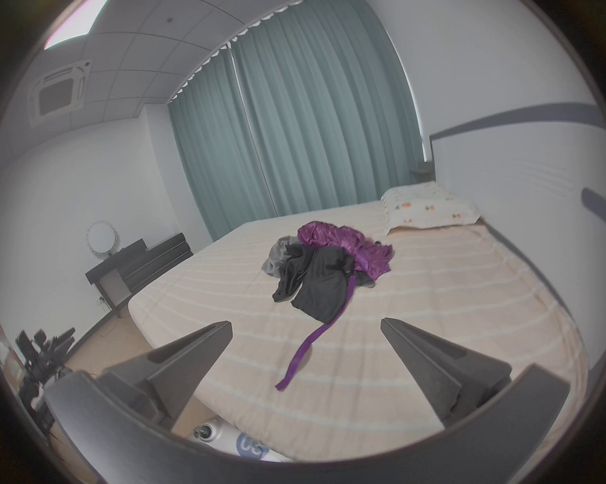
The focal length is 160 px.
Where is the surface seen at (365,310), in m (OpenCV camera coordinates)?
(0.158, 0.169, 0.375)

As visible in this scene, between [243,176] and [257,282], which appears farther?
[243,176]

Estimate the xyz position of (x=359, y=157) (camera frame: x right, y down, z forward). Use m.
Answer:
(0.549, -0.818, 1.416)

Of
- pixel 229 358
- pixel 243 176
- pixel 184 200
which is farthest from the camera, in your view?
pixel 184 200

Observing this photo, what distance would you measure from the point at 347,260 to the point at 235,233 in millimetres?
1299

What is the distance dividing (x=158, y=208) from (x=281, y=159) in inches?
89.99

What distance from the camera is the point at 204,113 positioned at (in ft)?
5.66

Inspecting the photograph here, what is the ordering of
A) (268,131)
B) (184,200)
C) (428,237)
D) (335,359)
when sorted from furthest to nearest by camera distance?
(184,200)
(268,131)
(428,237)
(335,359)

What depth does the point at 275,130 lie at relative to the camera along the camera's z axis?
5.142ft

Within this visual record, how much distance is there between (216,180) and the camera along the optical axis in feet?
7.16

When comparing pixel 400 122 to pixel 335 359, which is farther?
pixel 400 122

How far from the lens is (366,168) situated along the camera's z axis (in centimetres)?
144.0

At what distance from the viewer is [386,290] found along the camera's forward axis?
407 millimetres

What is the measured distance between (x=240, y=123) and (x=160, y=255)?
87.13 inches

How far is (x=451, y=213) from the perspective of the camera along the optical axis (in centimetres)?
55.6

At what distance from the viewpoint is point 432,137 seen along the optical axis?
0.84 m

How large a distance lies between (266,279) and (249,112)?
196.0 cm

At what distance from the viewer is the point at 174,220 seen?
7.476 ft

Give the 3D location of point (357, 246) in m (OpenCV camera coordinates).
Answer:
(0.186, 0.014, 0.538)

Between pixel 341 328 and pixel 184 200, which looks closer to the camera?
pixel 341 328

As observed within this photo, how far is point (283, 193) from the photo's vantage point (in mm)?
1888

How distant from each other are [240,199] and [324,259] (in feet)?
6.60

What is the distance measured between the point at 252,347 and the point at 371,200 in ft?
5.30
